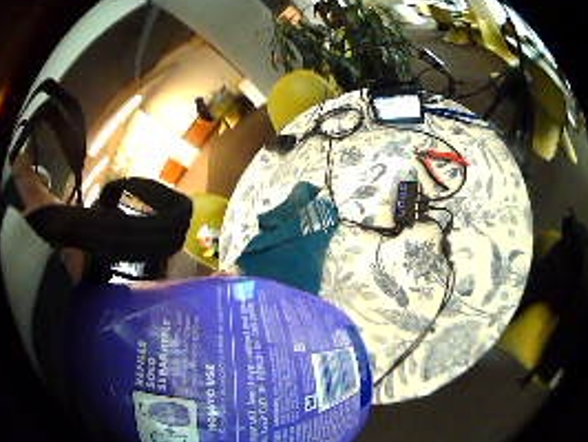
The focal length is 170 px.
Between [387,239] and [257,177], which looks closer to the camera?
[387,239]

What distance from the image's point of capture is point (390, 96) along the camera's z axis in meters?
0.30

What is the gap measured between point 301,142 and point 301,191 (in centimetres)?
22.5

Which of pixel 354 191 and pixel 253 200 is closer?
pixel 354 191

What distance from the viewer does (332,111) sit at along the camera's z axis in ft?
1.65

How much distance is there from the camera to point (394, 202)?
11.87 inches

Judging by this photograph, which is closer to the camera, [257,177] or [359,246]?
[359,246]

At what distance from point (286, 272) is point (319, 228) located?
120mm

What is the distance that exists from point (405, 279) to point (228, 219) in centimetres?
62.9

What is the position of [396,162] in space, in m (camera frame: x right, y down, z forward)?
(0.230, -0.134, 0.326)

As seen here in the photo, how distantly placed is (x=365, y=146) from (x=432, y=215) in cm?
24.1

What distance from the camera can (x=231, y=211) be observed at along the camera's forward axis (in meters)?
0.67

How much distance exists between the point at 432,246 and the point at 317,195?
0.28 m

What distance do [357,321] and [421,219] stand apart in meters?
0.22

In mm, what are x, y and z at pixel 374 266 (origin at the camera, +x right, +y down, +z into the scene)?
(149, 84, 283)

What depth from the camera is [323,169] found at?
0.45 meters

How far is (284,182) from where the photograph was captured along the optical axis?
0.53 metres

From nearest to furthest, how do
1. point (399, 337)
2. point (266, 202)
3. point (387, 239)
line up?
point (399, 337)
point (387, 239)
point (266, 202)

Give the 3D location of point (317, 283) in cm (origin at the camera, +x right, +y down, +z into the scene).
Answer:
(4.7, 12.8, 32.4)

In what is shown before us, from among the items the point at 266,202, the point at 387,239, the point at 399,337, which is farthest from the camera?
the point at 266,202

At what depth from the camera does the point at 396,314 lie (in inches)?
8.93

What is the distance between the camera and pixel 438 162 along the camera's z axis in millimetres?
269

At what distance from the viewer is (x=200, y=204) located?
93.6cm
